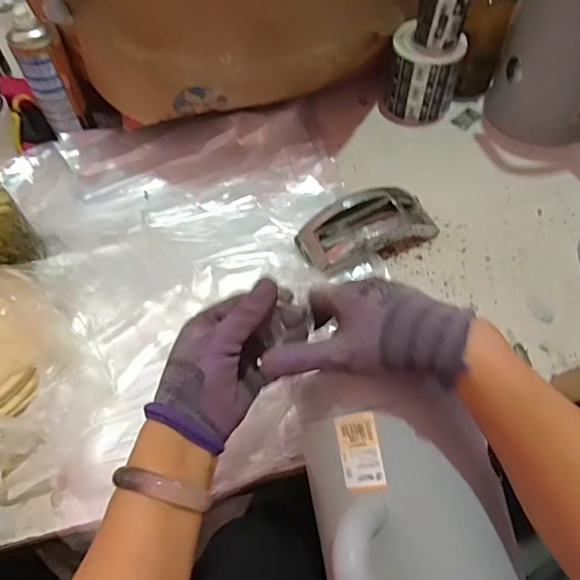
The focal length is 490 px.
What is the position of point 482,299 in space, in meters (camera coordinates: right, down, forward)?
(0.245, 0.012, 0.611)

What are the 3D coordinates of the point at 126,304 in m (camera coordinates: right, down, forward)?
(-0.197, 0.018, 0.601)

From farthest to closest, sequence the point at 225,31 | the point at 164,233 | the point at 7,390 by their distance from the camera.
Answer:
the point at 164,233
the point at 225,31
the point at 7,390

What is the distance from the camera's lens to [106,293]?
0.60 meters

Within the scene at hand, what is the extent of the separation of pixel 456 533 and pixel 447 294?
322 millimetres

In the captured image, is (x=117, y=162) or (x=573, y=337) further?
(x=117, y=162)

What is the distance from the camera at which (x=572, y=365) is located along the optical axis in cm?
55.3

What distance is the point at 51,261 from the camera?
0.60m

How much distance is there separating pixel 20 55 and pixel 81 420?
1.573ft

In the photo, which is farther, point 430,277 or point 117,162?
point 117,162

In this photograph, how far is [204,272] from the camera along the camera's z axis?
2.000 feet

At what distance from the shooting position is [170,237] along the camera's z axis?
0.65 meters

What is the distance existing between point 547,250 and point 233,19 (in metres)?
0.49

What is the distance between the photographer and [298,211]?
682 millimetres

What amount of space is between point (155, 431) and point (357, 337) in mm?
155

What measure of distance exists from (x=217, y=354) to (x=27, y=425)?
0.28m

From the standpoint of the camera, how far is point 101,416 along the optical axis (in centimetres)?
53.0

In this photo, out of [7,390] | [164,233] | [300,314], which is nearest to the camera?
[300,314]

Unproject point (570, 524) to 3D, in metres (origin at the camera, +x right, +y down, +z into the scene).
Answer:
(0.182, 0.152, 0.306)

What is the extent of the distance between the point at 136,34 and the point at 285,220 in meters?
0.28

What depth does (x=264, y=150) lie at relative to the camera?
74.1 cm

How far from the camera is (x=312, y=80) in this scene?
707 mm
